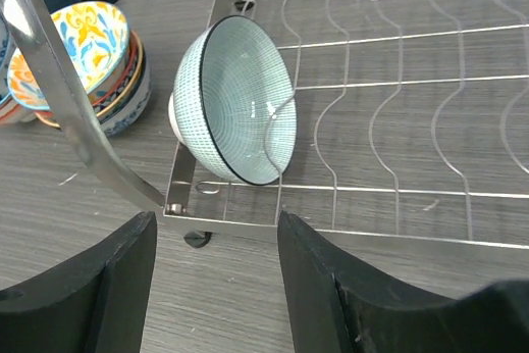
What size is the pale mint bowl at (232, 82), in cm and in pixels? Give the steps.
Physical size ≈ 10.7 cm
Edge pixels: (233, 16), (233, 181)
Apparent size = 181 − 16 = 165 px
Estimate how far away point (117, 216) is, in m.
0.38
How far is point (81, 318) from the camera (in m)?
0.07
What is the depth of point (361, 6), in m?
0.38
